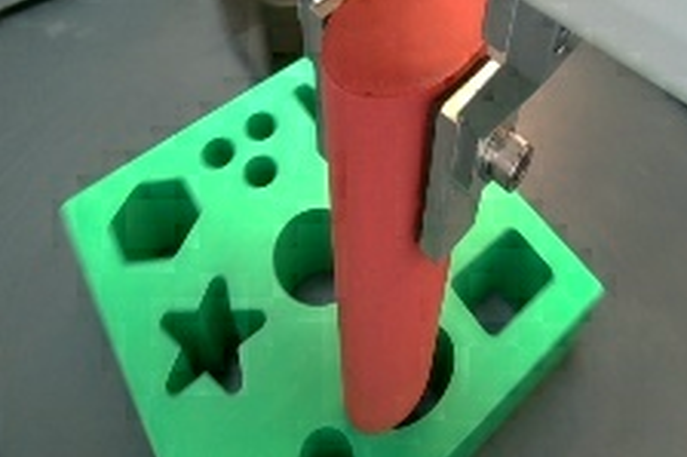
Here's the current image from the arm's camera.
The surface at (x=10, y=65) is 0 cm above the work surface.
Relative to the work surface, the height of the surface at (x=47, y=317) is 0 cm.
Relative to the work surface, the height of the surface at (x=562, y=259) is 5 cm.
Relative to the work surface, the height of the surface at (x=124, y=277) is 5 cm.
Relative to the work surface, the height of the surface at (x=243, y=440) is 5 cm.
